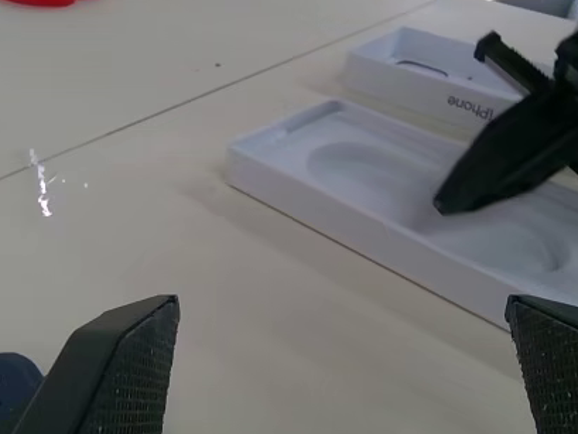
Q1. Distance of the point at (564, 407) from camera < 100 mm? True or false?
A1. true

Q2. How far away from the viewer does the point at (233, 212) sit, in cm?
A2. Around 26.0 cm.

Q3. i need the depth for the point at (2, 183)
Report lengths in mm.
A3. 262 mm, roughly.

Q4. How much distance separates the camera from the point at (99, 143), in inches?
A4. 11.9 in.

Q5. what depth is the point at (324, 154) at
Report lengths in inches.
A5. 11.7 in or so.

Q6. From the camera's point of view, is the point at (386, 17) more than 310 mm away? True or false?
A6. true

